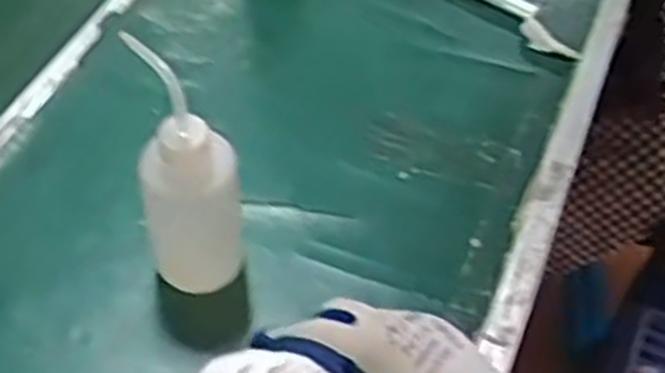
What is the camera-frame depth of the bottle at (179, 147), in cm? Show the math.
Opposite edges: (159, 56), (190, 295)
Actual span across the view ≈ 15.3 cm
Span in the image = √((190 − 159)² + (295 − 56)²) = 241 px
Focal length ≈ 930 px
Depth = focal length × actual span / span in the image = 930 × 15.3 / 241 = 59.0 cm
